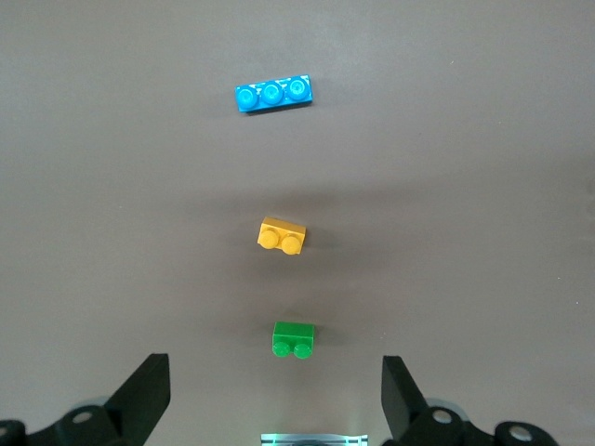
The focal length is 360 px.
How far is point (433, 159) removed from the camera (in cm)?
50.0

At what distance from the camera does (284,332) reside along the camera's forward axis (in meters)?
0.560

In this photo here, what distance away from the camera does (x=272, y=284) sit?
564 millimetres

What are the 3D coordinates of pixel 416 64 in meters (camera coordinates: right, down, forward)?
(0.152, -0.211, 0.465)

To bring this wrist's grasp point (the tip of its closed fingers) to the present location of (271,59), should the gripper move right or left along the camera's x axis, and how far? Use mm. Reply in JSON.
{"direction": "left", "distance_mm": 27}

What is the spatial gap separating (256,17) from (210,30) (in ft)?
0.201

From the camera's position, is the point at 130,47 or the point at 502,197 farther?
the point at 502,197

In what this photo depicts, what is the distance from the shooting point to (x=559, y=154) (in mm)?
492

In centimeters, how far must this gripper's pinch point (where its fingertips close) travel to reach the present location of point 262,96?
35.4

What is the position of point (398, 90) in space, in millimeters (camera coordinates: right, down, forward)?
(130, -181, 476)

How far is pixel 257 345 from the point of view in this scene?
59.7 centimetres

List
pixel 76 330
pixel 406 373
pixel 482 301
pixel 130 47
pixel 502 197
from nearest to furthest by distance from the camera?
pixel 406 373 < pixel 130 47 < pixel 502 197 < pixel 482 301 < pixel 76 330

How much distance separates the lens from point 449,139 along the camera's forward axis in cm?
49.1

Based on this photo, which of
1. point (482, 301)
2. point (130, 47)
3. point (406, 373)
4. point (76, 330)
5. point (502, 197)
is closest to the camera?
point (406, 373)

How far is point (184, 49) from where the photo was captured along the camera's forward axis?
47.0 cm

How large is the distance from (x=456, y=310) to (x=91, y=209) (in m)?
0.583

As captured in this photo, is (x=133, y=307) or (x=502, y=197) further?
(x=133, y=307)

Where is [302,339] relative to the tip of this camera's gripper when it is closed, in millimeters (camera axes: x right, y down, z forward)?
(14, 111, 388)

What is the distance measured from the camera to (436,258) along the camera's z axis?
0.542 m

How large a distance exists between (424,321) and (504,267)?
14.6 cm

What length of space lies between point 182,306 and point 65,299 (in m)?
0.194

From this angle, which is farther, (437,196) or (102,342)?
(102,342)

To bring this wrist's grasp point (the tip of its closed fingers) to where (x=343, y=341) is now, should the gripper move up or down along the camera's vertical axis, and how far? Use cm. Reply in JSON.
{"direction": "down", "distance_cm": 12.5}

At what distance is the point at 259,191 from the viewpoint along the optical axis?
1.713 feet

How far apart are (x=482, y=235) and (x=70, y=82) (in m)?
0.620

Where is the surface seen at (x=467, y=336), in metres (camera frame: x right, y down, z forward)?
(0.269, 0.178, 0.579)

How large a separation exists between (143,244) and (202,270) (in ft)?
0.320
